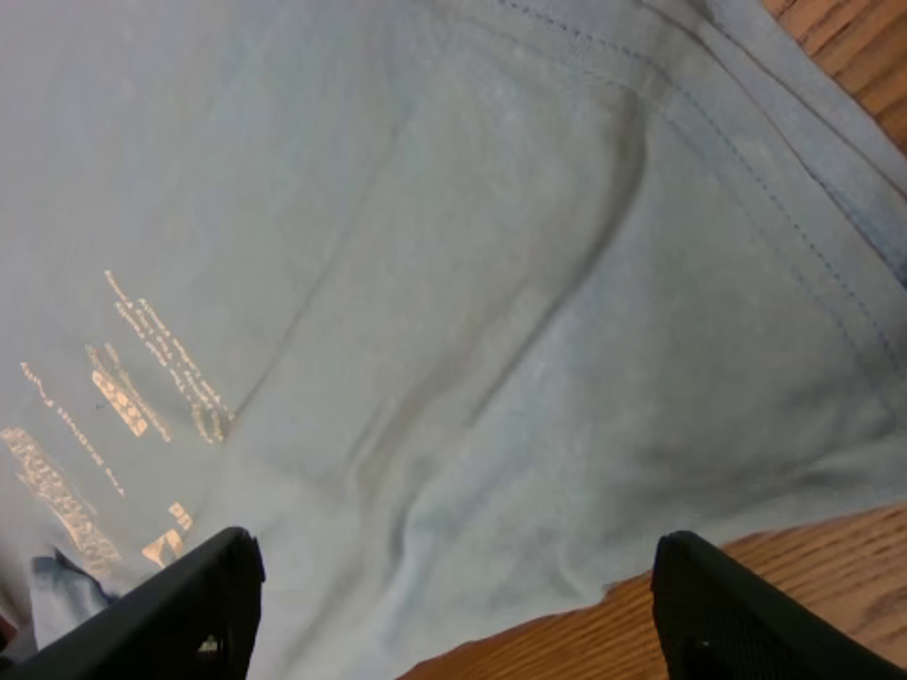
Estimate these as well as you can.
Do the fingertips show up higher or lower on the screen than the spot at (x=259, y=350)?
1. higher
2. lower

2.

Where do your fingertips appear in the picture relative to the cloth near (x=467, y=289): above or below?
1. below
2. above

1.

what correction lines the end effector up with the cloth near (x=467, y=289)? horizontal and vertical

Right 0.1 inches; up 0.2 inches.

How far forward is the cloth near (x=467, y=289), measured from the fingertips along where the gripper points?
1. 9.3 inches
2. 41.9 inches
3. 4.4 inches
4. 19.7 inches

3.

